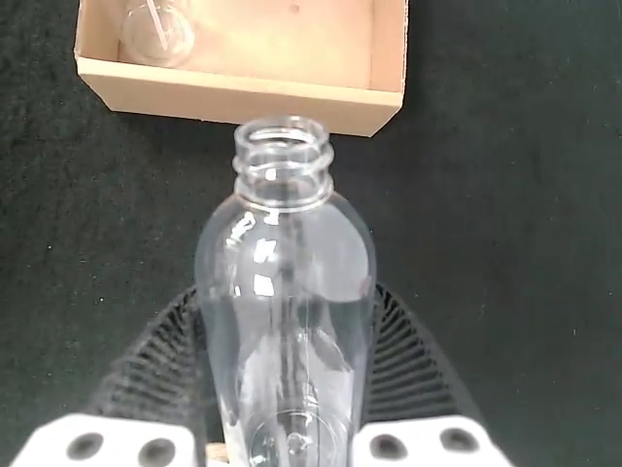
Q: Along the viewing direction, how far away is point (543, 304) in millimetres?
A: I'd say 273 mm.
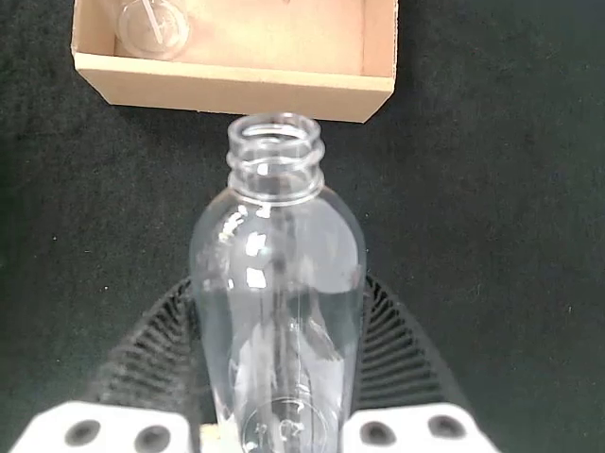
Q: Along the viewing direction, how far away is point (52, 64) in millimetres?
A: I'd say 237 mm.
